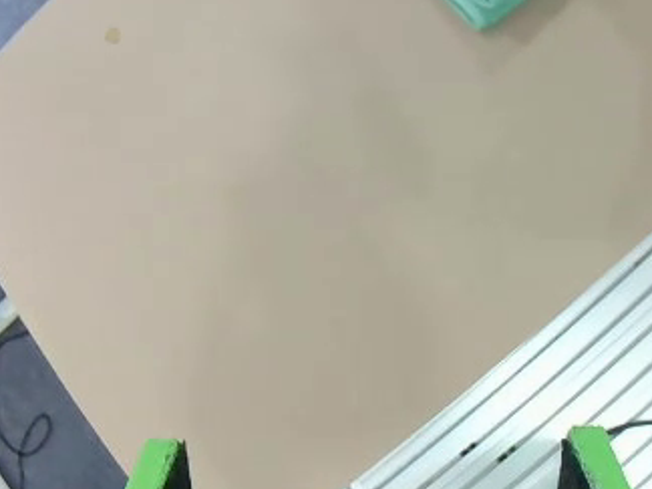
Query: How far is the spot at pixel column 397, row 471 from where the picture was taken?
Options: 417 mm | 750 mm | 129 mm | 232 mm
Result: 750 mm
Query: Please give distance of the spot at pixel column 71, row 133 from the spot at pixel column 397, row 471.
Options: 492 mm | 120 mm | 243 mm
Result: 492 mm
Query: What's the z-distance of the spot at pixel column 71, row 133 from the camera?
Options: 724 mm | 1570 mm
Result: 724 mm
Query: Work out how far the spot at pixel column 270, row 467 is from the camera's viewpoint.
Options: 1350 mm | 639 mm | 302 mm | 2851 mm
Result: 639 mm
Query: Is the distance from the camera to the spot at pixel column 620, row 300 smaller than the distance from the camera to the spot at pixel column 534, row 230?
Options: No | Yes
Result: No
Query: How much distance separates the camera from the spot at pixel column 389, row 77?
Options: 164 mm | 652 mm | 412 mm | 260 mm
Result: 652 mm
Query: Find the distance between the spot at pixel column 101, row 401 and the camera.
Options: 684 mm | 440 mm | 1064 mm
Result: 684 mm
